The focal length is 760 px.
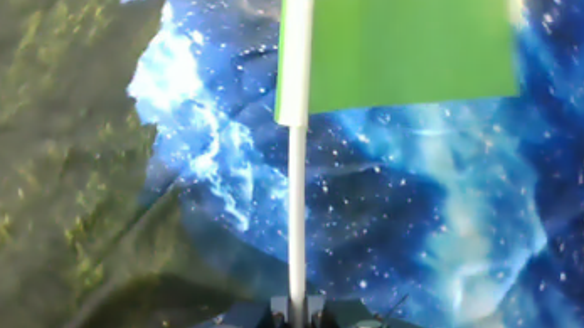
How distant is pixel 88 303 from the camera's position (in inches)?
22.91

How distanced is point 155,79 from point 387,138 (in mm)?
175

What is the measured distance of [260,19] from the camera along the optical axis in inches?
20.50

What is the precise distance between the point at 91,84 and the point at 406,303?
0.907ft

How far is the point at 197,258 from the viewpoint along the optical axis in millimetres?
552

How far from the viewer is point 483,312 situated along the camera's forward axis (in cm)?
49.3

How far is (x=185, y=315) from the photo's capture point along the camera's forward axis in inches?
21.91

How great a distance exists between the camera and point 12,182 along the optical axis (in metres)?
0.595

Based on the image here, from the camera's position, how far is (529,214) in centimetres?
47.9

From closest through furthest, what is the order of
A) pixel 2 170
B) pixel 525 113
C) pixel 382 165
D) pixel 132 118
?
pixel 525 113
pixel 382 165
pixel 132 118
pixel 2 170

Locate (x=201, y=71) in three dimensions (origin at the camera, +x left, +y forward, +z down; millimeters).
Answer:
(65, 539, -66)

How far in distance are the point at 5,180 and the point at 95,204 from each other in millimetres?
79

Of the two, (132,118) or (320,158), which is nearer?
(320,158)

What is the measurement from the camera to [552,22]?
46.4 centimetres

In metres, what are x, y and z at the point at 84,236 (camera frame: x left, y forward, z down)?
(0.154, 0.579, 0.053)

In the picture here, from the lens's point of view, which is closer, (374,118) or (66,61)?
(374,118)

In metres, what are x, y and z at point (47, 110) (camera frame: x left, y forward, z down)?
(0.185, 0.580, -0.041)

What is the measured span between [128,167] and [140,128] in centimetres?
3.0

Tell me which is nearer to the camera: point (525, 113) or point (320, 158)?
point (525, 113)

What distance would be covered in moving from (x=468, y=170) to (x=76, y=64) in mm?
297

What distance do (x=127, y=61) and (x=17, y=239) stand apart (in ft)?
0.541

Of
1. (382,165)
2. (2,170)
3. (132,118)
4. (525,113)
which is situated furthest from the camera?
(2,170)

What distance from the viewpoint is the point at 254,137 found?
1.740 ft
